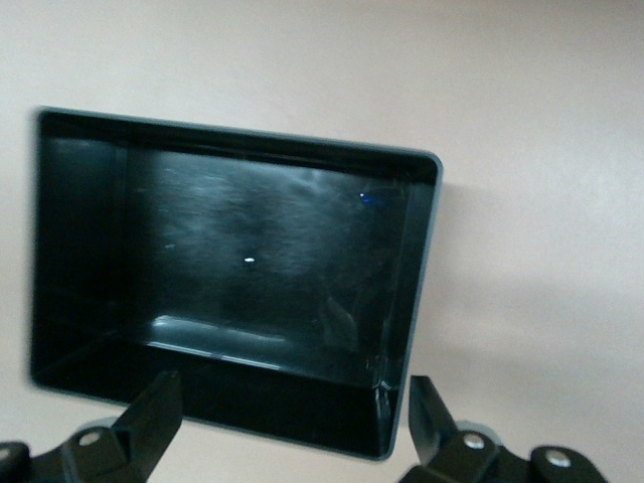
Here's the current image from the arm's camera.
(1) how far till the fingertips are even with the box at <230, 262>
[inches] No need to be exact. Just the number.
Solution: 9
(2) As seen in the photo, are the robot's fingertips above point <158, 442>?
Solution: yes
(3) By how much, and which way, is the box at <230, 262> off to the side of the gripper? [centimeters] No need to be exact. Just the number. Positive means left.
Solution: 8
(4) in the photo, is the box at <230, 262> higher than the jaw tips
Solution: yes
